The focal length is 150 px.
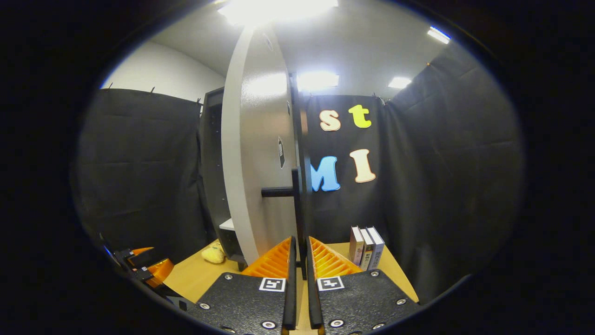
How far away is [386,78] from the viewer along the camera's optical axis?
198.5 cm

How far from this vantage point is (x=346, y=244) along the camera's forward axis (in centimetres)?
80.6

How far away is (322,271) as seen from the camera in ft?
0.239

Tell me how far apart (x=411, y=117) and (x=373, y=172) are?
1.896ft

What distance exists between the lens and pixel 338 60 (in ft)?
5.726

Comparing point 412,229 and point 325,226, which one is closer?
point 412,229

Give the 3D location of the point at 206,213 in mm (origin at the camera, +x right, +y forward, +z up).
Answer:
(-857, 1144, -458)

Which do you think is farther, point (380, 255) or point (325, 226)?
point (325, 226)

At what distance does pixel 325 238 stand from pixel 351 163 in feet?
2.321

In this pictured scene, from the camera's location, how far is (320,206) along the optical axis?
1.100 metres

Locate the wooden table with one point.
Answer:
(195, 277)

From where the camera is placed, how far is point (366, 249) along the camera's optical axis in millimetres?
454

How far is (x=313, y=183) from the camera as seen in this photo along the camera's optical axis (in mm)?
1145

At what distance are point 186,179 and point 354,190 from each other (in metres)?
1.473

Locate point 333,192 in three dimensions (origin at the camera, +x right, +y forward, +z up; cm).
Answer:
(27.1, 110.0, -19.4)

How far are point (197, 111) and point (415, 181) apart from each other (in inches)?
82.07

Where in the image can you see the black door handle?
(296, 204)

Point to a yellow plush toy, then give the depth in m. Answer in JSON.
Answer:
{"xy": [214, 255], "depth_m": 0.592}

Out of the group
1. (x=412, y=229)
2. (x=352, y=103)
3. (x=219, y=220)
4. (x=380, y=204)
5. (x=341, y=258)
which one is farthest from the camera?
(x=352, y=103)

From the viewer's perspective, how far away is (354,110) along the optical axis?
46.57 inches
